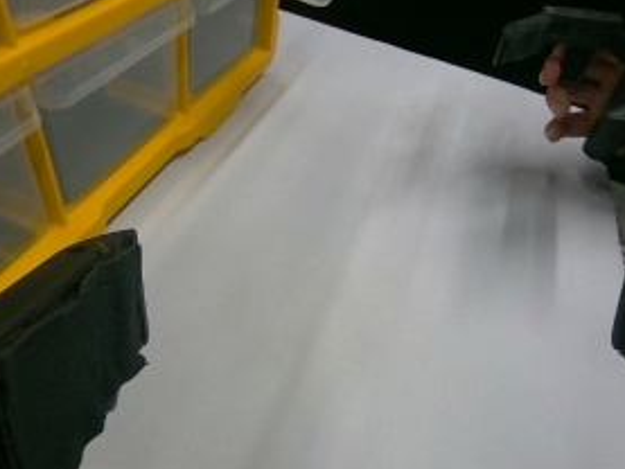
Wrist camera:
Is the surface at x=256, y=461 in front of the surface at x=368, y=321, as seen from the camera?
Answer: Yes
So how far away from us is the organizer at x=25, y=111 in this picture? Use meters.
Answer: 0.199
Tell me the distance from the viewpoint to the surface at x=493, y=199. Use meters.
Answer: 0.370
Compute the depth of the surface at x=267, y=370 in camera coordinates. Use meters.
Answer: 0.245
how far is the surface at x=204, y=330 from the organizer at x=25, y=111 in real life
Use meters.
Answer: 0.128
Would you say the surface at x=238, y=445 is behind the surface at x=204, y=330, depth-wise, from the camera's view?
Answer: No
